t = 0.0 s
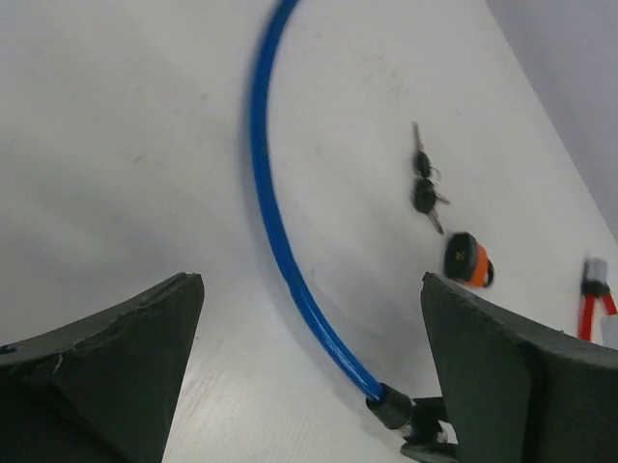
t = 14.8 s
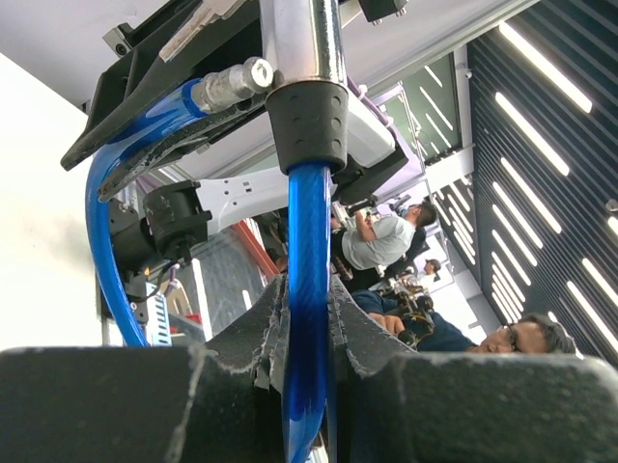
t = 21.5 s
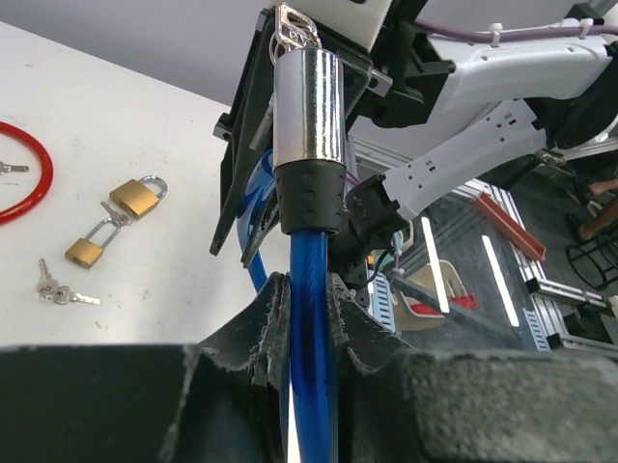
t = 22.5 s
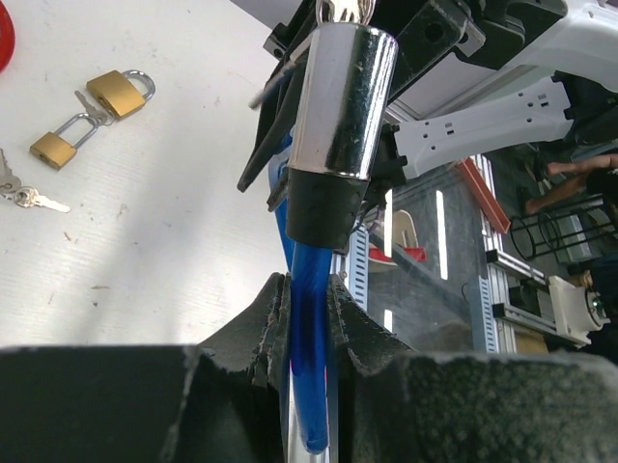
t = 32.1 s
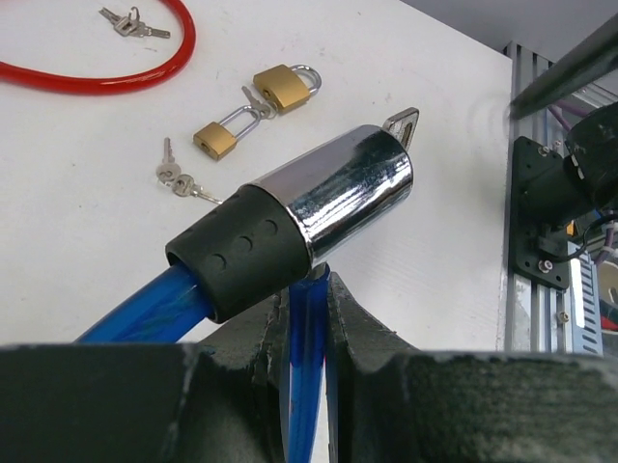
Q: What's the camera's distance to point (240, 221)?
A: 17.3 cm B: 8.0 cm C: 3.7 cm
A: B
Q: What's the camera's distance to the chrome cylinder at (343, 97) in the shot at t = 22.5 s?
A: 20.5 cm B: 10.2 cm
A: B
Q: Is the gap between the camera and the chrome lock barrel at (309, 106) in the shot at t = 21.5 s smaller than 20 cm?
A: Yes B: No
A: A
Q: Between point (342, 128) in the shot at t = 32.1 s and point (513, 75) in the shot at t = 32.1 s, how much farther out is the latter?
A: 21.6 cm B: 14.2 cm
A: B
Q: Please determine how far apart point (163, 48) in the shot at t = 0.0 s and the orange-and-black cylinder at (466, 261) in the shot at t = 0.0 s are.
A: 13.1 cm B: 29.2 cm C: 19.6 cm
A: B
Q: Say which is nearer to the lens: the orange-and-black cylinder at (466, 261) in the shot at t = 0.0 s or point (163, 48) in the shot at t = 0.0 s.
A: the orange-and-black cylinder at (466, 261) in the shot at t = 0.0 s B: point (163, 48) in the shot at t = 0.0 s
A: B
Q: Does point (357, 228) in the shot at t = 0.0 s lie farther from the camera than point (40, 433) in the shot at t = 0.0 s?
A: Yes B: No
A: A
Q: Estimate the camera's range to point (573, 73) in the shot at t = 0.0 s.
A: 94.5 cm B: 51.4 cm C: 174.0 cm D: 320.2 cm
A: B
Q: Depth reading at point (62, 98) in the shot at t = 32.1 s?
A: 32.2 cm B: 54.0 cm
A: A
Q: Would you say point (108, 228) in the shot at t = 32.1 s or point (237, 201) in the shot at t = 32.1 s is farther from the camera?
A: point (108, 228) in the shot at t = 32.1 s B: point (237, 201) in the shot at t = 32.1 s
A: A
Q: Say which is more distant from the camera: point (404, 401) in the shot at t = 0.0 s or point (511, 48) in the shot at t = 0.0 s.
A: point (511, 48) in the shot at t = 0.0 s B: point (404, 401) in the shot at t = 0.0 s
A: A
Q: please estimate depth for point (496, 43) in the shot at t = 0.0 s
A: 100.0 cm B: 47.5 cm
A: B
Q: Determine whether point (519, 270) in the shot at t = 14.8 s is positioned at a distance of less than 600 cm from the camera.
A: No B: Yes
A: B
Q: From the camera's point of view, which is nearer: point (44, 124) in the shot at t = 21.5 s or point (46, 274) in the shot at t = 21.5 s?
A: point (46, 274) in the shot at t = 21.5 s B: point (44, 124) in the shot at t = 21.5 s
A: A
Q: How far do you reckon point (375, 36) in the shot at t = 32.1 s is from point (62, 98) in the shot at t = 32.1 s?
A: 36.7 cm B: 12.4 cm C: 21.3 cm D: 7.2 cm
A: A
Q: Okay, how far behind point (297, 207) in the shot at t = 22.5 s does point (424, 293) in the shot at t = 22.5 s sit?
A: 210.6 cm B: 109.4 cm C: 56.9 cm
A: C
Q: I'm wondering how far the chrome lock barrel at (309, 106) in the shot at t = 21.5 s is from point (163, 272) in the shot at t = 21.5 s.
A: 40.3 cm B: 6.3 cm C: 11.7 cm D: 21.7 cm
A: A
